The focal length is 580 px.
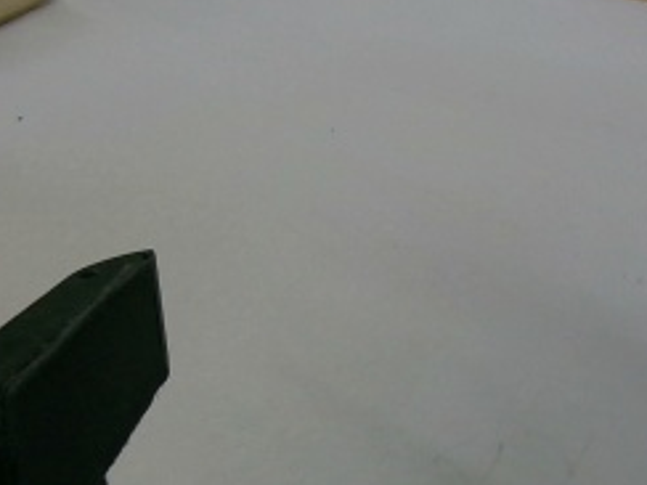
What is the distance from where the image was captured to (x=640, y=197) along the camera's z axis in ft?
0.698

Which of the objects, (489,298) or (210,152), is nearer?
(489,298)

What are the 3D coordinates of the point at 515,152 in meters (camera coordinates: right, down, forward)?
(0.083, -0.039, 0.241)

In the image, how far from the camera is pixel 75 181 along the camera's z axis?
261 millimetres

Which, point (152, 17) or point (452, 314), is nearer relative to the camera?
point (452, 314)

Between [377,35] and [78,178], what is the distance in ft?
0.598

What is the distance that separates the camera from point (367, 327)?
0.186 metres

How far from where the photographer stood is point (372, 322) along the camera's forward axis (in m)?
0.186

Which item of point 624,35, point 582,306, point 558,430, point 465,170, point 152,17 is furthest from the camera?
point 152,17

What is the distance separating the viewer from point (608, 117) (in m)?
0.252

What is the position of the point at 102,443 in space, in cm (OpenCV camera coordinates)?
(-2.9, 2.6, 7.8)

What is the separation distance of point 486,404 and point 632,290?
67 millimetres

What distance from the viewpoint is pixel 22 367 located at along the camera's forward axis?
6.6 cm

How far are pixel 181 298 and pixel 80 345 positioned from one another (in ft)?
0.432

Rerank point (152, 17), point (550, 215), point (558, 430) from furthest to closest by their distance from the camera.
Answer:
point (152, 17)
point (550, 215)
point (558, 430)

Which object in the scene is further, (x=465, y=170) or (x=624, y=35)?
(x=624, y=35)

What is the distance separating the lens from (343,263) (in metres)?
0.207

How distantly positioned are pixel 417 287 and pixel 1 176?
0.645 ft

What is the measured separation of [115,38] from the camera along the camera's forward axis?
367mm

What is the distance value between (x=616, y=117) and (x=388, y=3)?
177mm

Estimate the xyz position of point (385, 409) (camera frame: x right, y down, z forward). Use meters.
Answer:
(0.018, 0.048, 0.164)

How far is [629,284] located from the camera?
7.22 inches

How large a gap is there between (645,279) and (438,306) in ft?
0.232
